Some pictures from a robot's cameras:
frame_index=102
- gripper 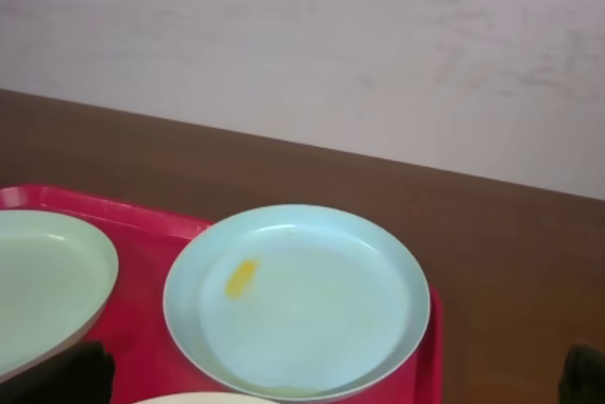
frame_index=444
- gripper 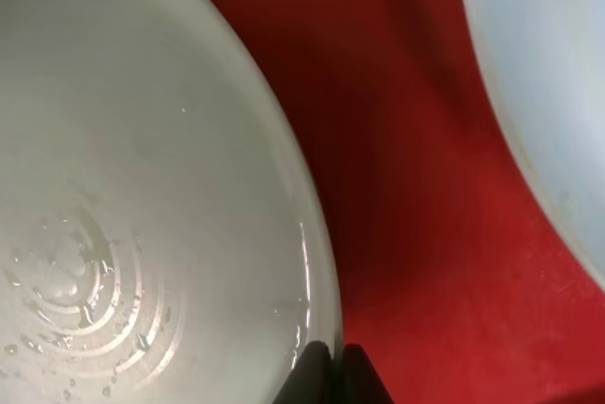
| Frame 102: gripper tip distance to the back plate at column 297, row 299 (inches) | 10 |
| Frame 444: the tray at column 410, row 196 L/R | right |
